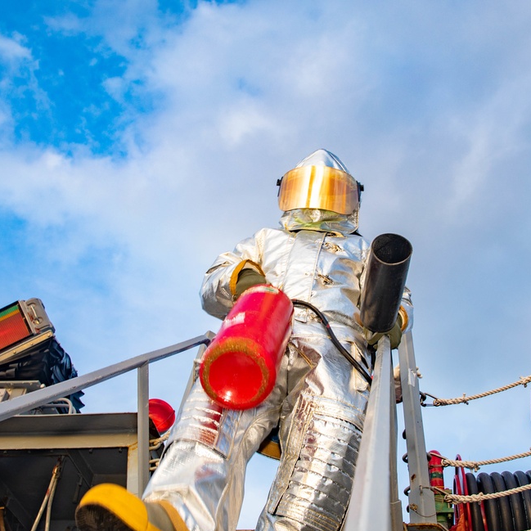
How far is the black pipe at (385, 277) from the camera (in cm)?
264.5
